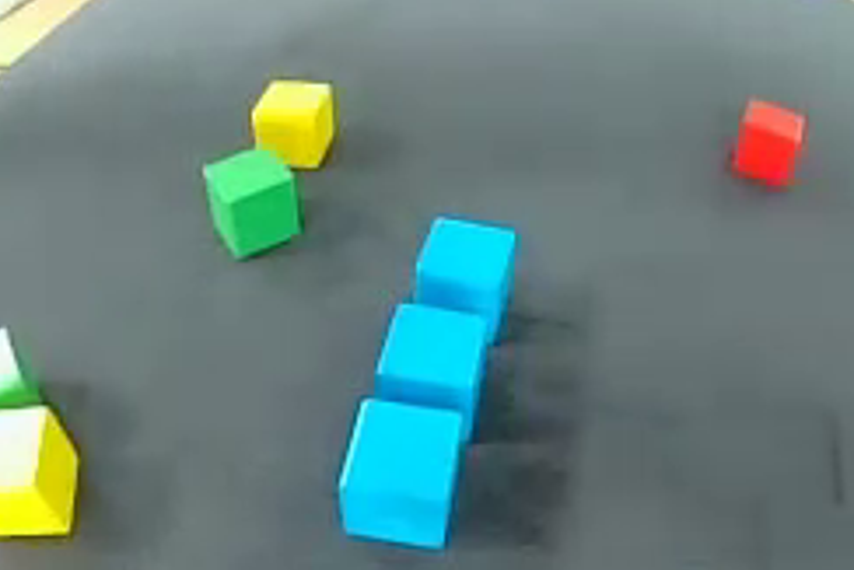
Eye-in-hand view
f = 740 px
<question>Should the camera swing right or left to carry the green cube at (250, 183) away from the centre of the view?</question>
<answer>right</answer>
<question>Subtracting the camera distance of the yellow cube at (15, 477) from that of the red cube at (771, 138), is the result positive or negative?</question>
<answer>positive</answer>
<question>After a quarter turn clockwise, is the red cube at (771, 138) below or above the yellow cube at (15, 477)?</question>
<answer>below</answer>
<question>If you widened the canvas to add room next to the red cube at (771, 138) on the side away from the yellow cube at (15, 477), which edge would you extend, left or right?</question>
<answer>right</answer>
<question>Moving straight from the camera at a steady speed, which of the yellow cube at (15, 477) or the red cube at (771, 138) would be reached later?</question>
<answer>the red cube</answer>
